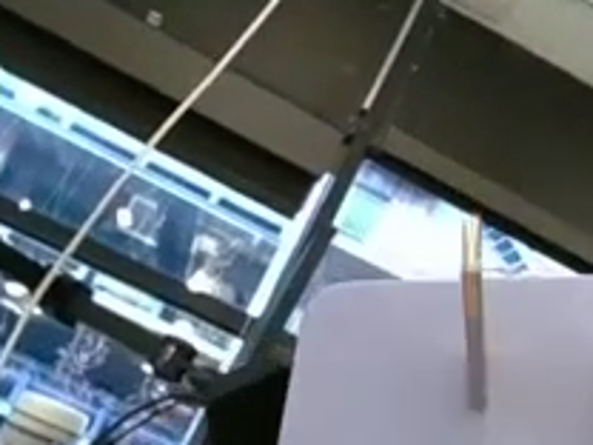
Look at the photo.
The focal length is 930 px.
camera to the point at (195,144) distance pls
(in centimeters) 337.5cm, roughly.
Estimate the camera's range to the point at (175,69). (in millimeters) That's 3239mm.
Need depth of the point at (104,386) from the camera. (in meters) Maybe 3.216m.
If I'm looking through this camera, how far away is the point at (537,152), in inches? Its depth is about 133.6in.
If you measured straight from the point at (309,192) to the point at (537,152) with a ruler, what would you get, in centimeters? The distance is about 85.6cm.
